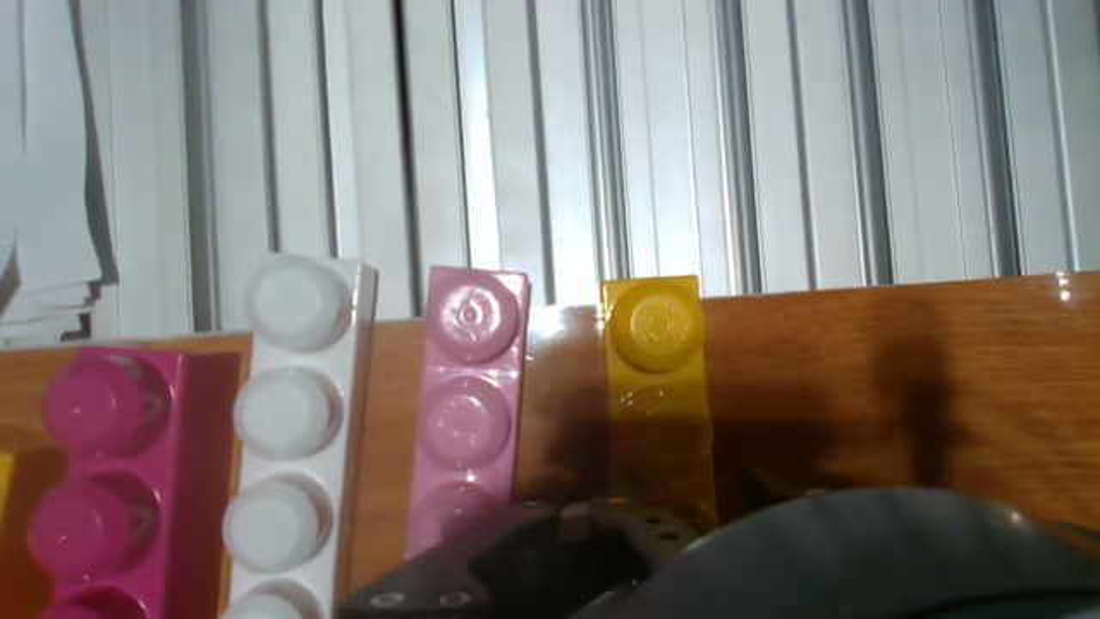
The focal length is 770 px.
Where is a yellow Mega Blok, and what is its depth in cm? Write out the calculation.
Pixel: (662, 435)
Edge pixels: (611, 408), (705, 403)
Apparent size = √((705 - 611)² + (408 - 403)²) = 94 px
Physical size ≈ 2.9 cm
Depth = focal length × physical size / apparent size = 770 × 2.9 / 94 = 23.8 cm
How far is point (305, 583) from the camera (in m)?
0.23
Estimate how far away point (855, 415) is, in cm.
26.3
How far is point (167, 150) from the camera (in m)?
0.27
